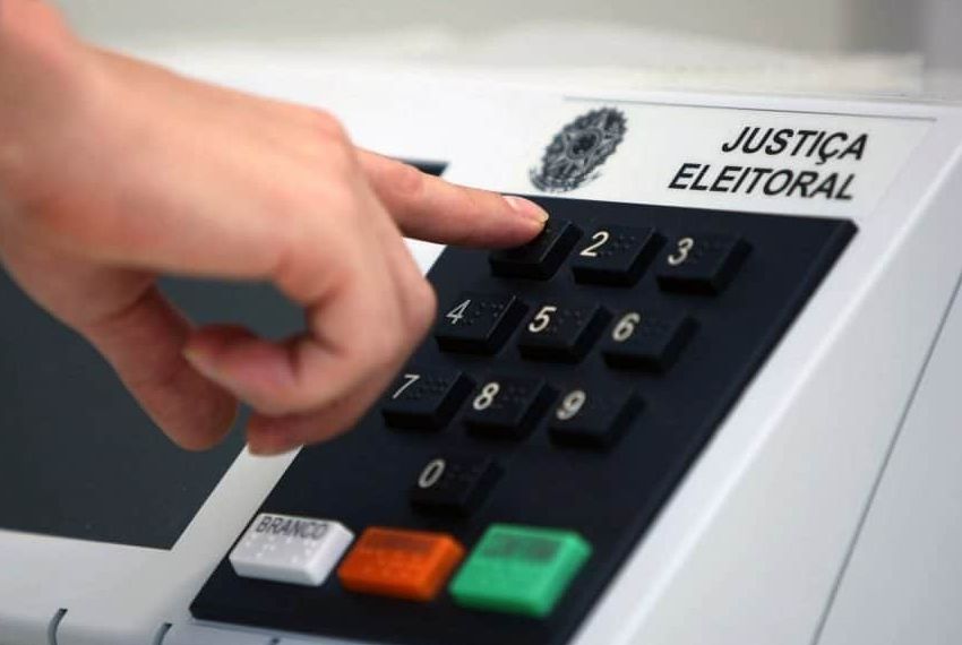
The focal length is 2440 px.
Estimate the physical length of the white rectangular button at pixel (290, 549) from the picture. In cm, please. 2.4 centimetres
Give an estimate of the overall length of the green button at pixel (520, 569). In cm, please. 2.6 centimetres
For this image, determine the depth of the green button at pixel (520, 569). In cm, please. 44.1 centimetres
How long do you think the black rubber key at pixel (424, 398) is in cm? 1.9 centimetres
